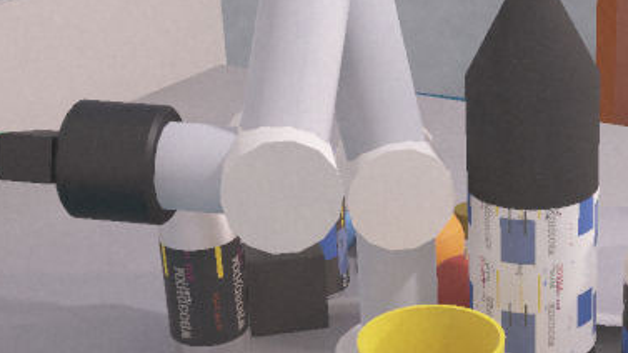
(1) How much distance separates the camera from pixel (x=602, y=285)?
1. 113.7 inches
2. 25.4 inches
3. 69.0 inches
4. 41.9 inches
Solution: 4.
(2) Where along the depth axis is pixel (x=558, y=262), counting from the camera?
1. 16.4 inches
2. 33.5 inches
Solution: 2.
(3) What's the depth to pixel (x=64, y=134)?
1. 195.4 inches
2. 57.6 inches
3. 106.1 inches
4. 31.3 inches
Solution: 4.
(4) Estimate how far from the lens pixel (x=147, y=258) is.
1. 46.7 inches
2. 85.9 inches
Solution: 1.
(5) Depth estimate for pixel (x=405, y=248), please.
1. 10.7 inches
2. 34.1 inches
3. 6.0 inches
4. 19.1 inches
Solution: 2.
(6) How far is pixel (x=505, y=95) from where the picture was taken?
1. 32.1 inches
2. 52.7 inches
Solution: 1.
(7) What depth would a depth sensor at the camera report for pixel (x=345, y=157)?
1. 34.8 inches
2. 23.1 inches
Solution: 1.
